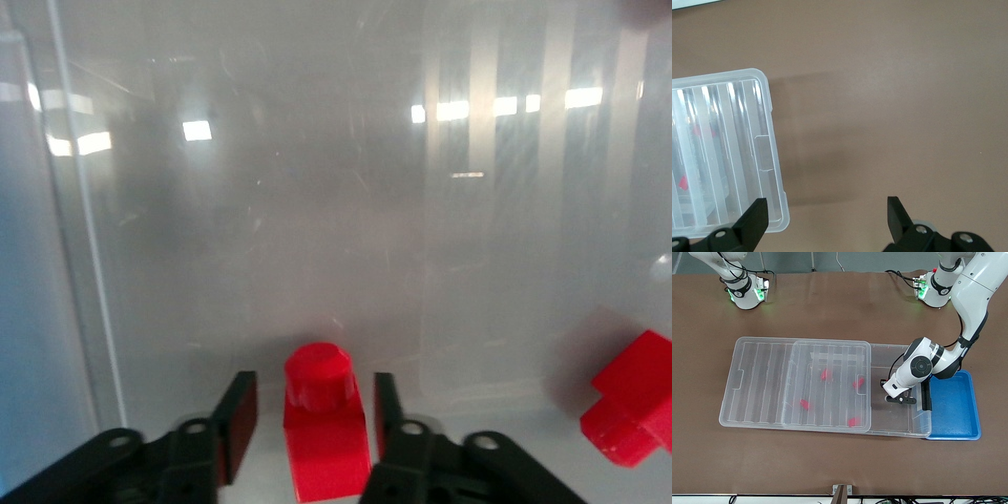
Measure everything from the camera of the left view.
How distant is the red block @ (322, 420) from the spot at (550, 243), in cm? 11.8 cm
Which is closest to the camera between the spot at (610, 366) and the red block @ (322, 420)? the red block @ (322, 420)
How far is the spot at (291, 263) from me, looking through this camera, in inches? 6.5 in
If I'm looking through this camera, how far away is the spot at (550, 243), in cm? 17.2 cm
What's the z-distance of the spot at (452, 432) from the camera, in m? 0.192 m
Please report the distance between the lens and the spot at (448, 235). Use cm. 16.8 cm
